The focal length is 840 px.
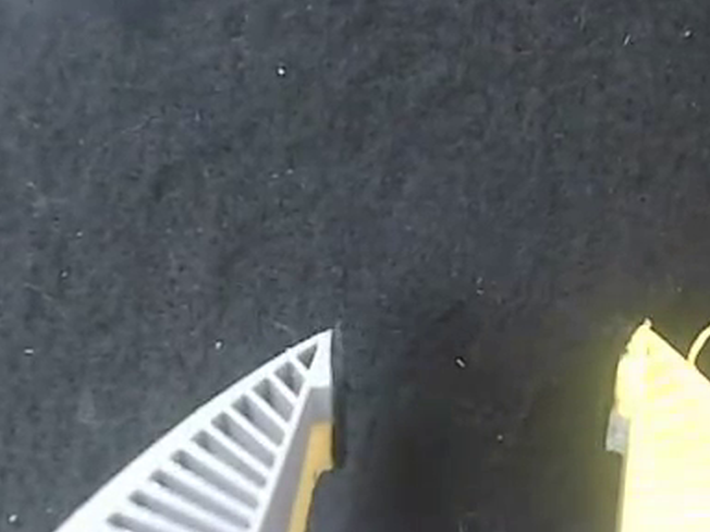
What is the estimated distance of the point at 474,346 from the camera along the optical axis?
14.2 cm

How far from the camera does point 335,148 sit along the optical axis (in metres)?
0.15

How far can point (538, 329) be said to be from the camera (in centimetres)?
14.1

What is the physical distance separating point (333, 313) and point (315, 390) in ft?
0.12

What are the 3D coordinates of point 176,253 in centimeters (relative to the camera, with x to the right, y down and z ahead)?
(-3.1, -0.2, 14.9)

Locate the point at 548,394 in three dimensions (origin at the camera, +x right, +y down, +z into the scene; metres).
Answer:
(0.032, 0.022, 0.140)

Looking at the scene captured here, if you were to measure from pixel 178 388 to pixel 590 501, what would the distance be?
71 millimetres

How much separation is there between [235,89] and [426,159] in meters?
0.04

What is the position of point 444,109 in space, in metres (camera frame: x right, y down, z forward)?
(0.016, -0.028, 0.148)

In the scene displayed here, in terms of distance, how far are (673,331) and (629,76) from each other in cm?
4.6

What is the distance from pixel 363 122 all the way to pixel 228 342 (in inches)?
1.77

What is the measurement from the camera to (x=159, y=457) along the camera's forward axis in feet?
0.32

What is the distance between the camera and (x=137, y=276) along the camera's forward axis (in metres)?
0.15

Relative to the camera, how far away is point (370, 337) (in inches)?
5.65

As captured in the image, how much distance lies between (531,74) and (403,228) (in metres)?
0.04

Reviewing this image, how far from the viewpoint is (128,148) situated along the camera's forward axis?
0.501 ft

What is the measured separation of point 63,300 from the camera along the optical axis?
0.492ft

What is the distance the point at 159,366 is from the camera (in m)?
0.15
